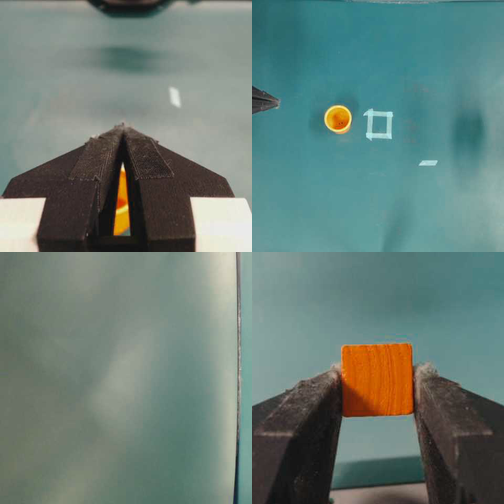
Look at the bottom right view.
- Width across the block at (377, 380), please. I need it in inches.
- About 0.9 in.
